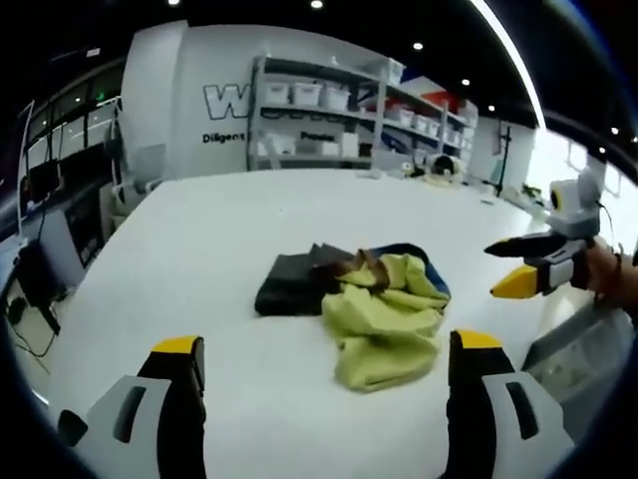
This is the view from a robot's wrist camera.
Depth reading at the point at (x=435, y=138)? Roughly is fine.
Answer:
The depth is 2.9 metres.
Depth reading at the point at (x=429, y=189)? Roughly is fine.
Answer:
The depth is 1.0 metres.
Depth reading at the point at (x=483, y=109)? Roughly is fine.
Answer:
The depth is 3.5 metres.
Depth reading at the point at (x=428, y=177)? Roughly is fine.
Answer:
The depth is 1.3 metres.
Depth reading at the point at (x=317, y=116)? Roughly is fine.
Answer:
The depth is 2.6 metres.
Depth reading at the point at (x=485, y=295)? Roughly is fine.
Answer:
The depth is 0.3 metres.
Find the distance between the point at (x=483, y=109) and the point at (x=435, y=138). Roughly is fine.
Answer:
The distance is about 2.8 metres.
